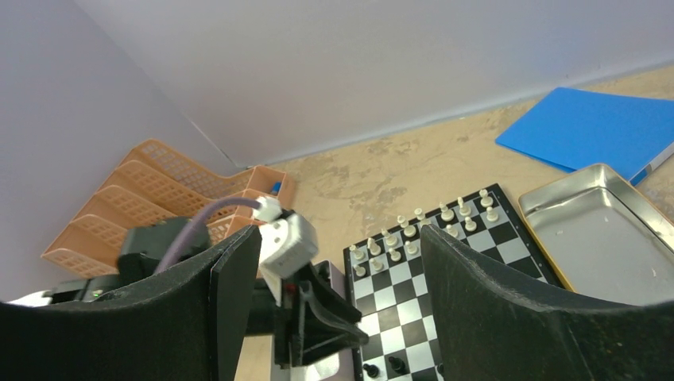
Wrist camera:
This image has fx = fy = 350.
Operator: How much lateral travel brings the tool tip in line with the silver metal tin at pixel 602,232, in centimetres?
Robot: Probably 32.5 cm right.
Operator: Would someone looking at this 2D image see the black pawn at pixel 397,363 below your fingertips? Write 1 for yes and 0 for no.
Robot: 1.
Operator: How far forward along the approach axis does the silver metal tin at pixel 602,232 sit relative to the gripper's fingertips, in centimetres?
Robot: 14.9 cm from the fingertips.
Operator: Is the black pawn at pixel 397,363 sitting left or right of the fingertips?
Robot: Right, I think.
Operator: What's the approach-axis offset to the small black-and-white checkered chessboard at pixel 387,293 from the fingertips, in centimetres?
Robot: 12.5 cm or so.
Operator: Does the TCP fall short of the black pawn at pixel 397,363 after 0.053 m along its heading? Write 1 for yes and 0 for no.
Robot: 0
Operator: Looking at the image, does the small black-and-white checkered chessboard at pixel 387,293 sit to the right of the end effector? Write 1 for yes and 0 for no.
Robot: 1
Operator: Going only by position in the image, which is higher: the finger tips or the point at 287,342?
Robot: In the image, the finger tips appear higher than the point at 287,342.
